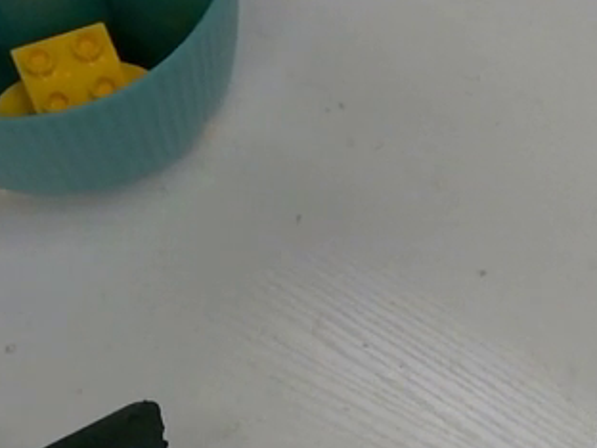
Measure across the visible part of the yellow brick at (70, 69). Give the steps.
Physical span ≈ 3.1 cm
Edge pixels: (26, 84), (117, 54)
Apparent span = √((117 - 26)² + (84 - 54)²) = 96 px
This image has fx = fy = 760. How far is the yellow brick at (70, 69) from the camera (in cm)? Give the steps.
Distance from the camera = focal length × physical span / apparent span = 760 × 3.1 / 96 = 24.5 cm
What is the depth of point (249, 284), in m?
0.329
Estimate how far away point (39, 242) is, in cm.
31.5
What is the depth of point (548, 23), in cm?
38.2
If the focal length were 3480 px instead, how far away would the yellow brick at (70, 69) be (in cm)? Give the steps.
Distance from the camera = focal length × physical span / apparent span = 3480 × 3.1 / 96 = 112.4 cm
